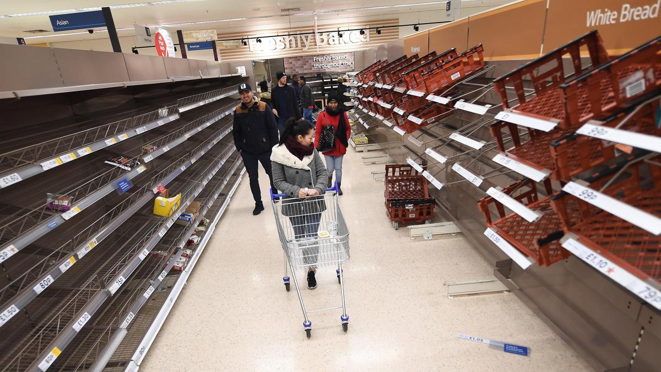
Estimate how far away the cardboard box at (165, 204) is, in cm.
343.4
